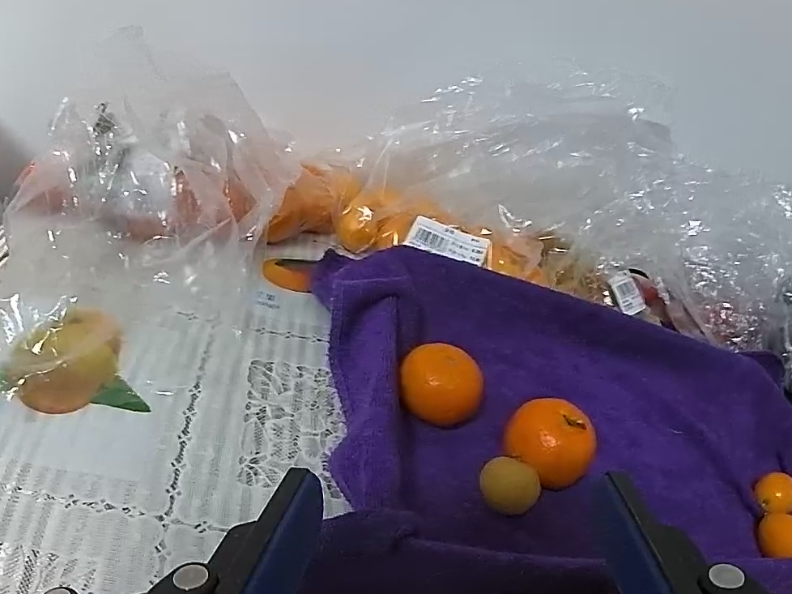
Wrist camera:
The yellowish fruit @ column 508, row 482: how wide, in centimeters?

Around 2.7 cm across.

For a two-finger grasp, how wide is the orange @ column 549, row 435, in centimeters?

It measures about 4.2 cm.

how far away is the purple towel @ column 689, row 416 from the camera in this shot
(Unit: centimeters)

That's 31.9 cm.

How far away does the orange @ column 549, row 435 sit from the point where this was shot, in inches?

Maybe 8.3 in.

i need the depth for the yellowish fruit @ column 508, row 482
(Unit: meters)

The depth is 0.197 m.

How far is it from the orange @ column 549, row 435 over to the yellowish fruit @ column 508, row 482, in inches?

roughly 1.1 in

